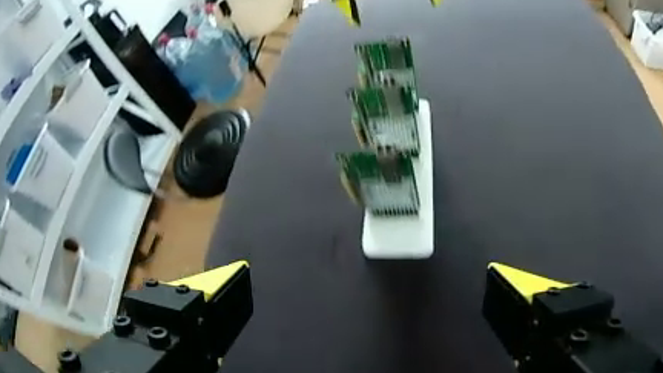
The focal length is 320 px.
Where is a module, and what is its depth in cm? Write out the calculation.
Location: (379, 181)
Opposite edges: (343, 184), (415, 184)
Size in the image = 415 - 343 = 72 px
Actual size ≈ 6.5 cm
Depth = focal length × actual size / size in the image = 320 × 6.5 / 72 = 28.9 cm
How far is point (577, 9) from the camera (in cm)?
54.4
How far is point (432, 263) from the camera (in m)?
0.335
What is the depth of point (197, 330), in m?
0.063
